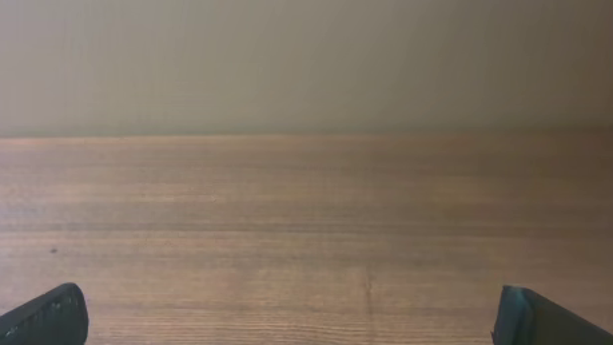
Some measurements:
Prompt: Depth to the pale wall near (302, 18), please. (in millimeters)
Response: 567 millimeters.

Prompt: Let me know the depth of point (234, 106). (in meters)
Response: 0.624 meters.

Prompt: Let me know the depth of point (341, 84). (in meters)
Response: 0.612 meters.

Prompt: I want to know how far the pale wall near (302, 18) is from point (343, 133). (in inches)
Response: 6.9 inches.

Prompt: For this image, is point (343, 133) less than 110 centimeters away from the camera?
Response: Yes.

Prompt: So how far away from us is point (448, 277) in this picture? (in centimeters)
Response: 36.9 centimeters.

